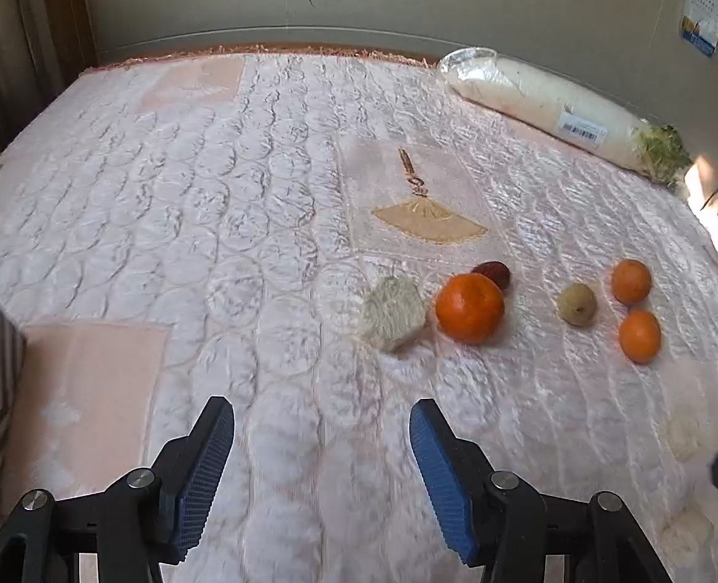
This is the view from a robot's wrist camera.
Find the depth of the pale rough cut chunks @ <392, 313>. [inches]

6.7

Distance, the spot at <522, 376> to the pale rough cut chunks @ <392, 313> in inches?

3.0

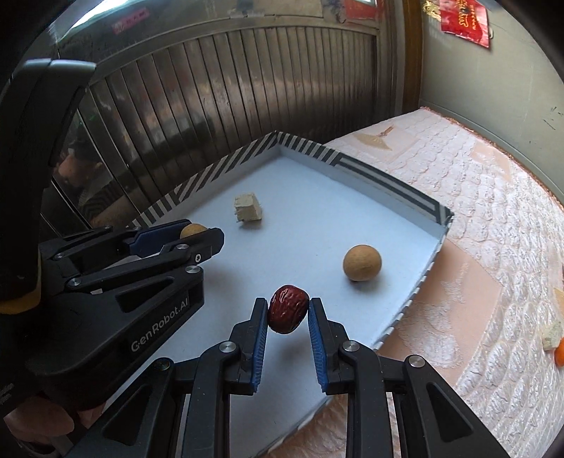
Find the depth of the wrinkled red date @ <288, 309>. [inches]

4.4

Distance, the wrinkled red date @ <288, 309> to the spot at <405, 98> in inches?

28.8

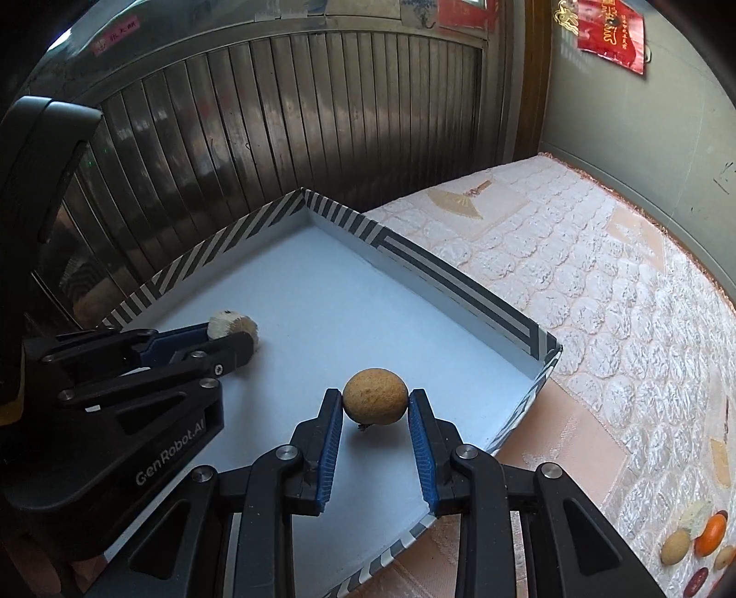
Find the depth of the round tan fruit @ <375, 401>. [inches]

4.4

Distance, the spot at <203, 372> to the quilted mattress @ <598, 285> in inches?

11.1

